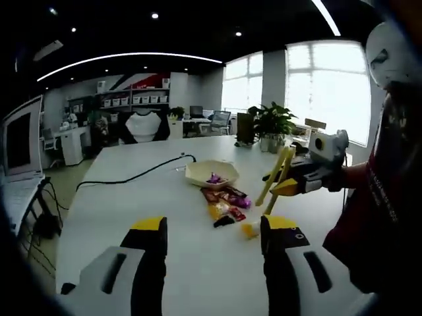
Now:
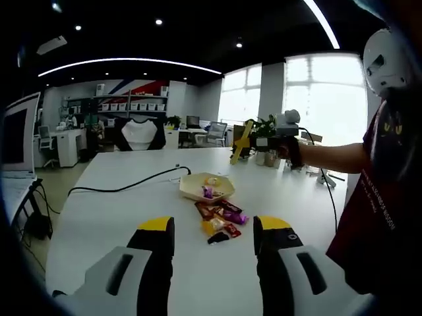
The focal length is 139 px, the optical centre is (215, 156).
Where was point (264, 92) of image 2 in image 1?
[266, 80]
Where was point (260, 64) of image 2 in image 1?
[261, 52]
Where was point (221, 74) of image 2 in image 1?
[222, 63]
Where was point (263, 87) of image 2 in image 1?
[265, 75]
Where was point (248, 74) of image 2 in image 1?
[250, 62]
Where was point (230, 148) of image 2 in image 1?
[234, 136]
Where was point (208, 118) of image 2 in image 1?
[211, 107]
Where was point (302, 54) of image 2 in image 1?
[304, 42]
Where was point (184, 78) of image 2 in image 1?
[185, 69]
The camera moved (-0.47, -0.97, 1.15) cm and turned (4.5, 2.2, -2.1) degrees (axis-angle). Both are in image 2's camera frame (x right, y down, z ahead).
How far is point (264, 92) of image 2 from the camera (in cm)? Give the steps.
Match in image 1: (266, 80)
Lens distortion: too large to triangulate
Depth ≈ 270.1 cm
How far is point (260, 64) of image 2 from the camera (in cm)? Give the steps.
Match in image 1: (261, 52)
Lens distortion: too large to triangulate
Depth ≈ 270.6 cm
